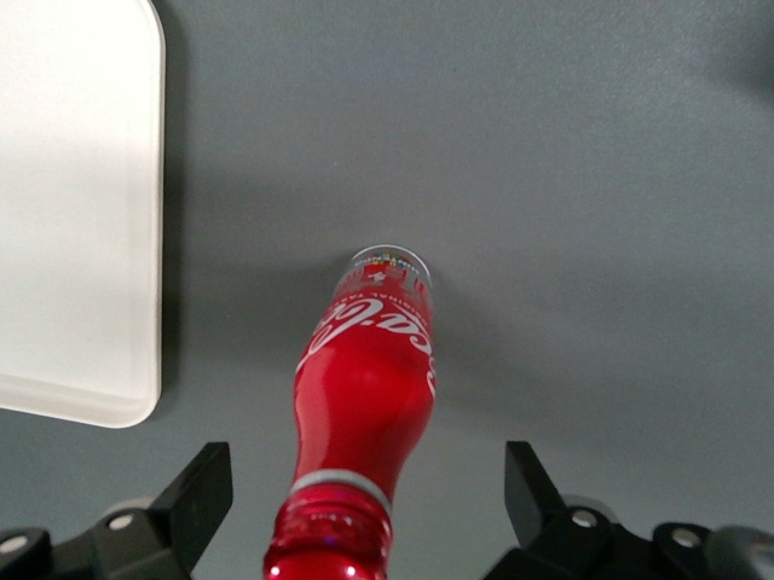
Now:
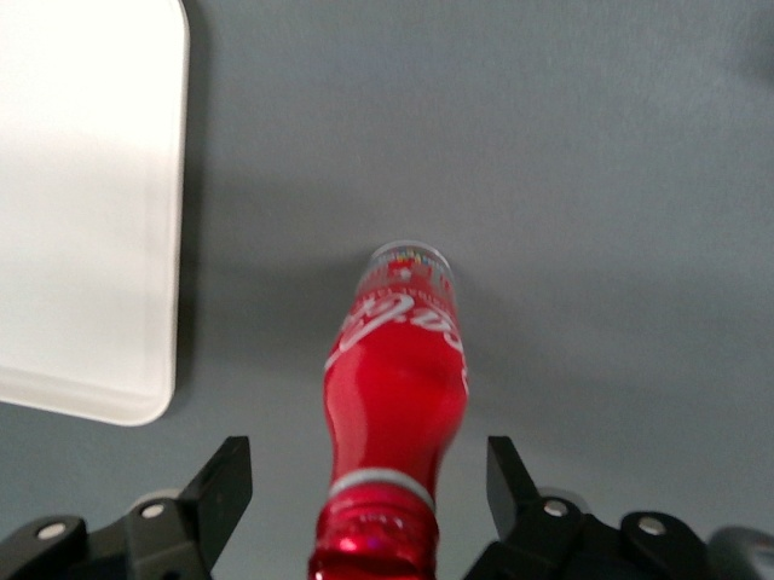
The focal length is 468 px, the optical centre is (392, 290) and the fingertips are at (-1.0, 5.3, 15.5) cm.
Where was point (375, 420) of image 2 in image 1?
[338, 422]
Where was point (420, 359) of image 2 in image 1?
[385, 362]
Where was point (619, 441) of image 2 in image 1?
[602, 438]
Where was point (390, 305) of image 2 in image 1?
[359, 308]
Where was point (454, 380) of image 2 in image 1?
[419, 382]
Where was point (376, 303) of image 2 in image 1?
[347, 307]
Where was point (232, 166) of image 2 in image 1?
[212, 171]
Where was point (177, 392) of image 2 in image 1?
[164, 394]
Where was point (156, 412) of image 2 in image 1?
[144, 415]
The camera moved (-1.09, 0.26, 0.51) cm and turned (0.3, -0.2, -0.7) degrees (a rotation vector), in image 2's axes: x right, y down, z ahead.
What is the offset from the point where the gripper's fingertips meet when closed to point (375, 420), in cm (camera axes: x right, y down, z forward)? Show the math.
Same point in image 1: (338, 422)
Lens distortion: small
With the camera's turn undone = (338, 422) rotated by (-0.3, 0.2, 0.7) degrees = (338, 424)
Parallax in x = 338 − 375 = -37 px
Pixels from centre = 338 − 392 = -54 px
Depth = (focal length × move right − pixels from centre × move ahead) ÷ parallax = (468 × (-1.09) − (-54) × 0.51) ÷ (-37) = (-510.12 − (-27.54)) ÷ (-37) = -482.58 ÷ (-37) = 13.0 cm
Right of the camera = (x − centre x) × depth ÷ focal length = (375 − 392) × 13.0 ÷ 468 = -0.5 cm
Down from the camera = (y − centre y) × depth ÷ focal length = (420 − 290) × 13.0 ÷ 468 = 3.6 cm
Offset = (right, down, depth) − fingertips = (-0.5, 3.6, 13.0) − (-1.0, 5.3, 15.5) = (0.5, -1.7, -2.5) cm
Is that point where the fingertips would close? no
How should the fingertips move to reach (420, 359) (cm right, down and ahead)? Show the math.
Same point in image 1: (385, 362)
Lens distortion: small
With the camera's turn undone = (385, 362) rotated by (-0.3, 0.2, 0.7) degrees = (386, 364)
Parallax in x = 386 − 420 = -34 px
Pixels from centre = 386 − 392 = -6 px
Depth = (focal length × move right − pixels from centre × move ahead) ÷ parallax = (468 × (-1.09) − (-6) × 0.51) ÷ (-34) = (-510.12 − (-3.06)) ÷ (-34) = -507.06 ÷ (-34) = 14.9 cm
Right of the camera = (x − centre x) × depth ÷ focal length = (420 − 392) × 14.9 ÷ 468 = 0.9 cm
Down from the camera = (y − centre y) × depth ÷ focal length = (359 − 290) × 14.9 ÷ 468 = 2.2 cm
Offset = (right, down, depth) − fingertips = (0.9, 2.2, 14.9) − (-1.0, 5.3, 15.5) = (1.9, -3.1, -0.6) cm
Is that point where the fingertips would close? no
